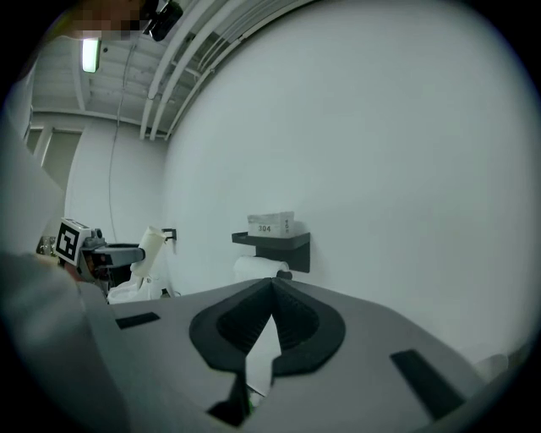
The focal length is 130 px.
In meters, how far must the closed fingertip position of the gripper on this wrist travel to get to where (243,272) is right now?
0.185

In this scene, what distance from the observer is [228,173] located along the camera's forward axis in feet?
1.570

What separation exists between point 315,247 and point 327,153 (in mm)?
211

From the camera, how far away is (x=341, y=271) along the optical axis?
0.768ft

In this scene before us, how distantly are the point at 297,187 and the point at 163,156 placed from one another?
99.85 inches

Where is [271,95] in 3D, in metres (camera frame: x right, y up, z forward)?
(0.002, 0.414, 0.351)

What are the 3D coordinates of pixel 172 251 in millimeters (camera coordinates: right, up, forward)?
(-987, -373, 1071)

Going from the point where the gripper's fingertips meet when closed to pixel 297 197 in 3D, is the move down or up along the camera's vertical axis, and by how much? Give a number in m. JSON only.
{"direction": "up", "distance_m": 0.094}

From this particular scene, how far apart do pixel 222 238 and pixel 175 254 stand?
91.9 centimetres

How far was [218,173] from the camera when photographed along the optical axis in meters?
0.527

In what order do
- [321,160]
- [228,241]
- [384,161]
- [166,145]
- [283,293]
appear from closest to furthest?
[283,293] → [384,161] → [321,160] → [228,241] → [166,145]

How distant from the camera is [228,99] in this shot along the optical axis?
534 millimetres

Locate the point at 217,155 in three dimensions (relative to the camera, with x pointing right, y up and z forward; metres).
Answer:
(-0.251, 0.279, 0.543)

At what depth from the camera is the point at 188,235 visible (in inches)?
29.48

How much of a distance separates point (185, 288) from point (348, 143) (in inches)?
52.71

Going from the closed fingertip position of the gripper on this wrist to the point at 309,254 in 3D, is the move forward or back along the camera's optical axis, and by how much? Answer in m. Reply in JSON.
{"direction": "forward", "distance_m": 0.174}

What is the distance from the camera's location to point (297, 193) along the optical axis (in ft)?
0.981

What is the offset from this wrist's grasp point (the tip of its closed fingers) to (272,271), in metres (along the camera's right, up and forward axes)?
(0.010, -0.055, 0.121)

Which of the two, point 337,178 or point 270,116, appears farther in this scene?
point 270,116

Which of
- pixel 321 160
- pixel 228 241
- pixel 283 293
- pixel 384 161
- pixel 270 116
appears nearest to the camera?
pixel 283 293

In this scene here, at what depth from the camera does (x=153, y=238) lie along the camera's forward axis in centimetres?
19.0

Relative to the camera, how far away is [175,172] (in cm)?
107.0

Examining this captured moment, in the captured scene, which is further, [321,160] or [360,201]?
[321,160]

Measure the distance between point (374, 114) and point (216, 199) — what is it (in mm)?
588

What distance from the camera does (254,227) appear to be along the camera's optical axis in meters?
0.305

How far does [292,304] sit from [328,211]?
22.0 cm

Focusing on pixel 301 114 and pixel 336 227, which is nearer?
pixel 336 227
